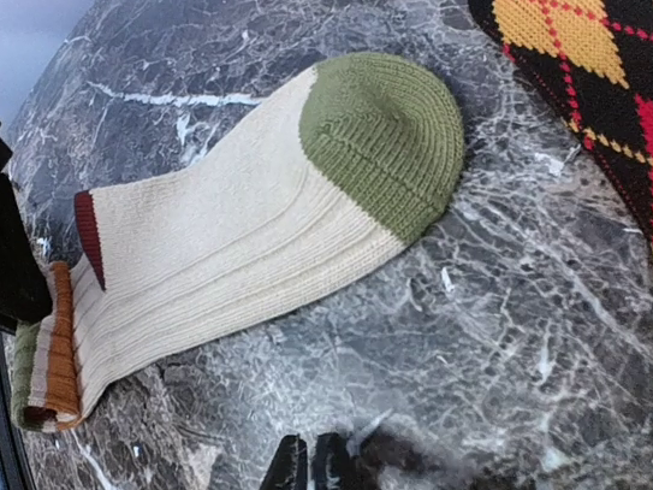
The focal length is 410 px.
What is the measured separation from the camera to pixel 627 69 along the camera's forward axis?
0.077m

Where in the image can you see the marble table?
[515, 353]

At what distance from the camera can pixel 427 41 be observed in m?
0.126

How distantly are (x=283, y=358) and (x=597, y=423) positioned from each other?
0.083 metres

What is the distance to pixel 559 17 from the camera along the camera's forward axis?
0.088 meters

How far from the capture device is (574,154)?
9.1cm

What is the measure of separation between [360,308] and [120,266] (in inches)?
4.36

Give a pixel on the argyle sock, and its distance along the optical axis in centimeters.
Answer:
[623, 99], 7.8 centimeters

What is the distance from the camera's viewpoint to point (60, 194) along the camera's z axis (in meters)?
0.240

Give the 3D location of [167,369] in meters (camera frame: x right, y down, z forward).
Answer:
(-0.056, 0.044, 0.135)

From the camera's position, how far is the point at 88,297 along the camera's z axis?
0.549ft

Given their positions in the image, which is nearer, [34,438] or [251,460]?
[251,460]

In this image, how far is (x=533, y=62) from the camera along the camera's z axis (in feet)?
0.314

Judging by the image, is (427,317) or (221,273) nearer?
(427,317)

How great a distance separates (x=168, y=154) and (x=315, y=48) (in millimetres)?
82

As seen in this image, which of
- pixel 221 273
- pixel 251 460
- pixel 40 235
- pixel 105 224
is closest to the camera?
pixel 251 460

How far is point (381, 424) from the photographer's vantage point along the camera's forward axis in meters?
0.094

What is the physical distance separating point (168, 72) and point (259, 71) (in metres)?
0.081

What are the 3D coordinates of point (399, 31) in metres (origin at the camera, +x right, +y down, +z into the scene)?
(0.027, -0.076, 0.133)
